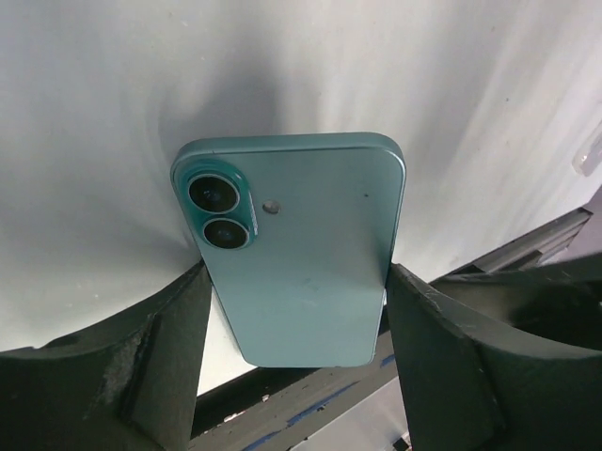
Question: Which of these is closer to the viewer: the spot at pixel <473, 258> or the phone at <301, 254>?
Answer: The phone at <301, 254>

Question: What's the camera's distance to the spot at pixel <316, 270>?
Answer: About 14 cm

Question: Camera distance of the spot at pixel <302, 402>?
Answer: About 30 cm

